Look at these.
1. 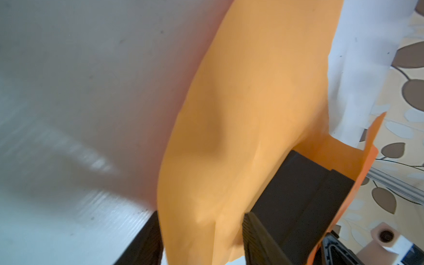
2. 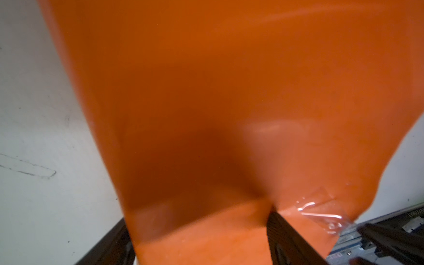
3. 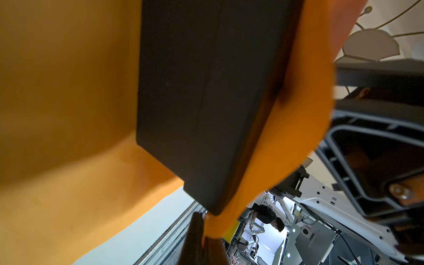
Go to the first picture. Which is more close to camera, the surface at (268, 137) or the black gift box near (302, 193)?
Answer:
The surface at (268, 137).
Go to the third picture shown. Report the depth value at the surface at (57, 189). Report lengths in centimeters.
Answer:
Roughly 8.1 cm.
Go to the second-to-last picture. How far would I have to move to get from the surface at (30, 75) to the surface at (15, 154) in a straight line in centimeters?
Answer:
Roughly 6.3 cm.
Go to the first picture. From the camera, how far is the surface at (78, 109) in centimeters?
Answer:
Roughly 6.4 cm.
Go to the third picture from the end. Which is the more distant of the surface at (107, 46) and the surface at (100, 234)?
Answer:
The surface at (100, 234).
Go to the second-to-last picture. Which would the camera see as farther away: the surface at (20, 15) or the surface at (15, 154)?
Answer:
The surface at (15, 154).
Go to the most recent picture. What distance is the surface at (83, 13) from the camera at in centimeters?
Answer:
Roughly 6.0 cm.
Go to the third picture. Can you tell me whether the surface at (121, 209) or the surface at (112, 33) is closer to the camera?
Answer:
The surface at (112, 33).
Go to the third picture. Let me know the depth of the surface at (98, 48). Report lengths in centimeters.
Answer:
Roughly 7.0 cm.
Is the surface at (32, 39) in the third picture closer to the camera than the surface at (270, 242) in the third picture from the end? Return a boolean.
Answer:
True
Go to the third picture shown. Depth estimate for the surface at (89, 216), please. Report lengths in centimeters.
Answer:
Roughly 10.6 cm.
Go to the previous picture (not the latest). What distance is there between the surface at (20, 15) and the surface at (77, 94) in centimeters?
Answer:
Roughly 4.5 cm.
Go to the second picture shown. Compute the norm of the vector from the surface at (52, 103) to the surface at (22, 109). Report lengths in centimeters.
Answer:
Roughly 1.9 cm.
